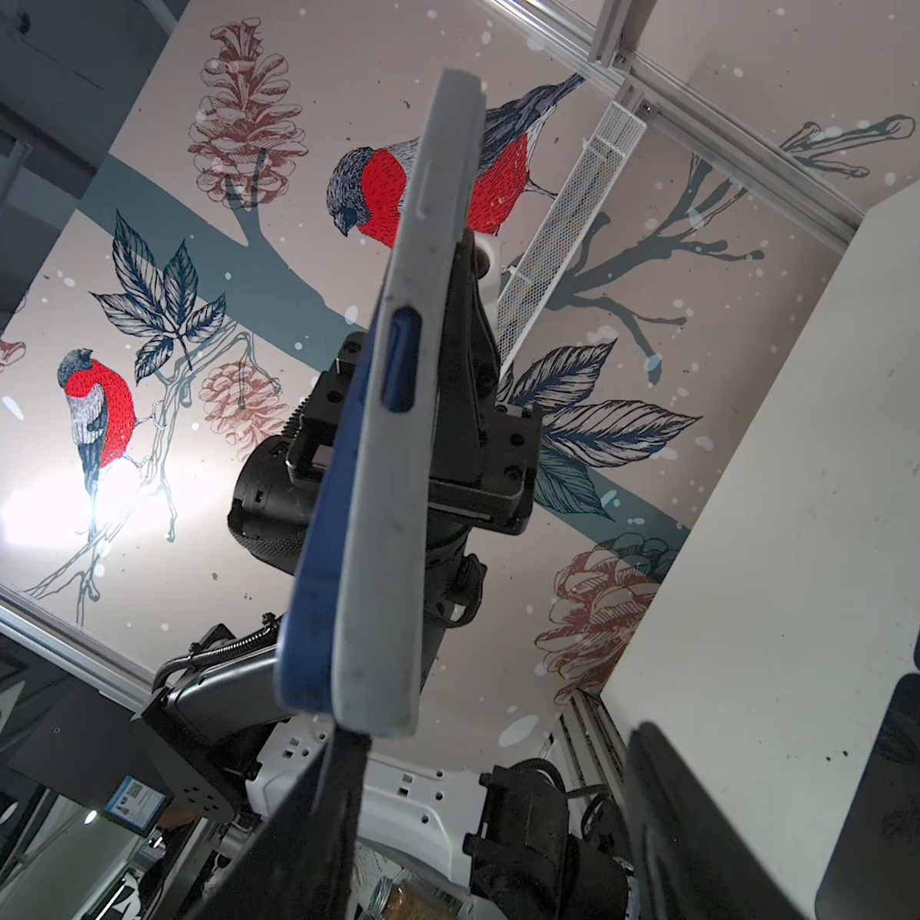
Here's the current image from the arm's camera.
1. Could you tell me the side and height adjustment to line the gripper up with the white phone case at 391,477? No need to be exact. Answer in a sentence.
The alignment correction needed for the white phone case at 391,477 in the tool frame is 1 inch left and 2 inches up.
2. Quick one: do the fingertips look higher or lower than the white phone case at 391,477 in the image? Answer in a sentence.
The fingertips are lower in the image.
